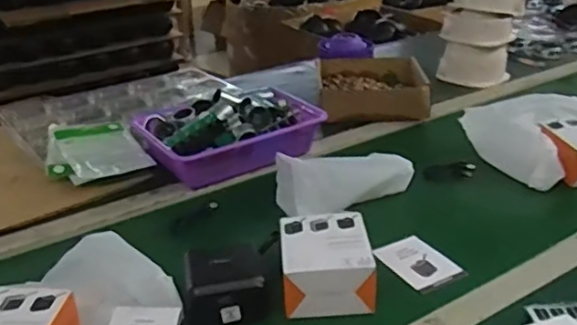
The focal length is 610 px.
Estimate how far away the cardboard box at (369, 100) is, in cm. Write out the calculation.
Edge pixels: (319, 91), (430, 88)
Physical size ≈ 21.8 cm
Size in pixels = √((430 - 319)² + (91 - 88)²) = 111 px
Depth = focal length · physical size / size in pixels = 610 · 21.8 / 111 = 119.8 cm
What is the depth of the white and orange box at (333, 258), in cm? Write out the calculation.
Edge pixels: (327, 213), (327, 316)
Physical size ≈ 11.8 cm
Size in pixels = 316 - 213 = 103 px
Depth = focal length · physical size / size in pixels = 610 · 11.8 / 103 = 69.9 cm
